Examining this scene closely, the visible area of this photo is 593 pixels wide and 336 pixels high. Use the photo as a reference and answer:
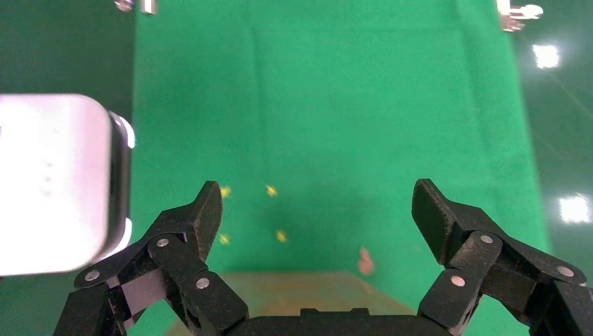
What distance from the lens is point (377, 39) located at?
18.24 inches

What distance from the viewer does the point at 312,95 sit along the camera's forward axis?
452 millimetres

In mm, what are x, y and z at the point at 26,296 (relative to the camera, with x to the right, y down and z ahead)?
(-368, 169, 410)

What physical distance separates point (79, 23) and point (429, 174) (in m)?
0.577

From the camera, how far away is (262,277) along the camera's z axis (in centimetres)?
41.2

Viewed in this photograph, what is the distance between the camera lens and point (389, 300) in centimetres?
41.1

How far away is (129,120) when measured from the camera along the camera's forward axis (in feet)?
1.472

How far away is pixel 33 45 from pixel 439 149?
633mm

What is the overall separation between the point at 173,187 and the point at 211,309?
39.3cm

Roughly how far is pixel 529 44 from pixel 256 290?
0.550 m

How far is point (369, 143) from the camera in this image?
44.2cm

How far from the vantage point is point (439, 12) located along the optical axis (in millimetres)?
472

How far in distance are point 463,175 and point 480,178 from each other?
0.025 metres

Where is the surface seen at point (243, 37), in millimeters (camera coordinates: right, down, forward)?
(-85, -206, 467)

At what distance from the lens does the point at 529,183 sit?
0.437 metres

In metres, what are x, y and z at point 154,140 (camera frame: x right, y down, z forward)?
(-0.211, -0.045, 0.444)

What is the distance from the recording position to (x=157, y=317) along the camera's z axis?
40.1 cm

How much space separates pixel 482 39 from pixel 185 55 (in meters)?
0.456
